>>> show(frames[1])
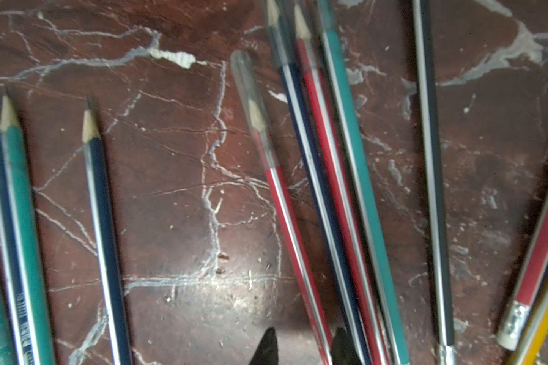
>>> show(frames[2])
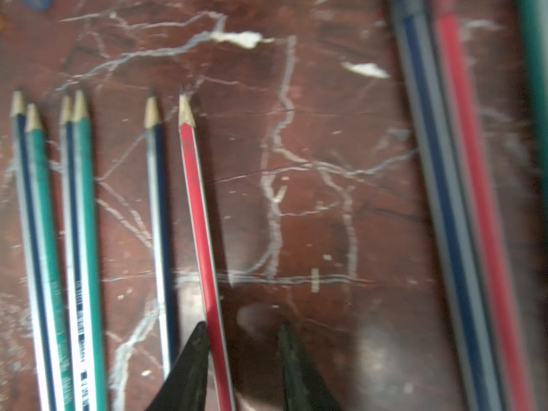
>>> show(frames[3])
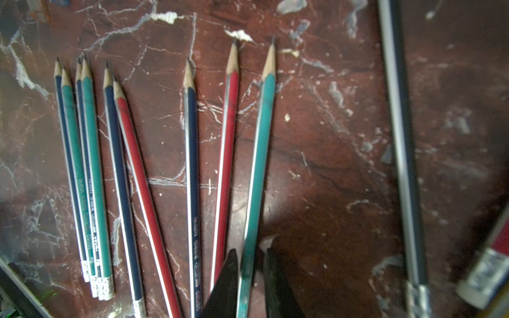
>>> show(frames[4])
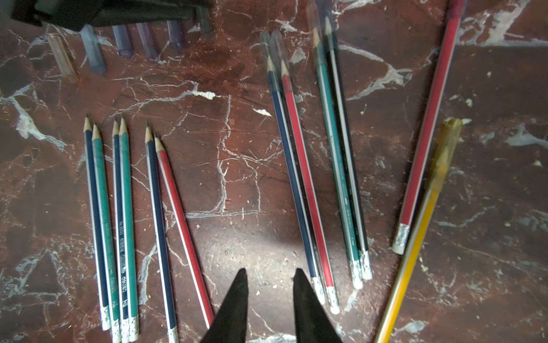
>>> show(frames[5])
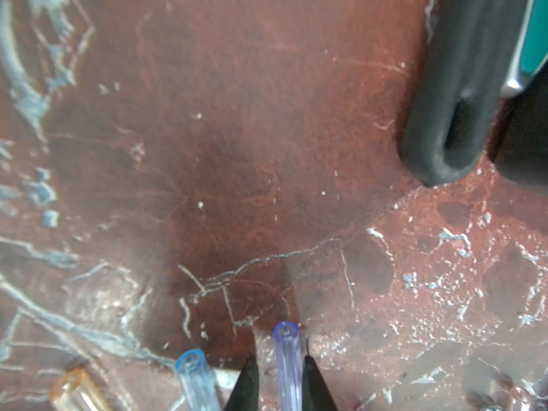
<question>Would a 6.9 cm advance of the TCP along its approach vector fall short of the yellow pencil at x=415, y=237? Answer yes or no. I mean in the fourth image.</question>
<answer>no</answer>
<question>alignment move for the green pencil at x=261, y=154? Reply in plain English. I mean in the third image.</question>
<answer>Aiming the tool tip at the green pencil at x=261, y=154 without moving forward requires 0.5 cm right and 4.8 cm up.</answer>
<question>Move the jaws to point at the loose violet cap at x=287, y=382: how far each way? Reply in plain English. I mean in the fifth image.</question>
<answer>The in-plane displacement between the gripper axis and the loose violet cap at x=287, y=382 amounts to 0.3 cm right and 1.0 cm down.</answer>
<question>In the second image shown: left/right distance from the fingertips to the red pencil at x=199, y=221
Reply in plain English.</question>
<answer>Laterally, the red pencil at x=199, y=221 lies away from the gripper tips by 1.9 cm left.</answer>
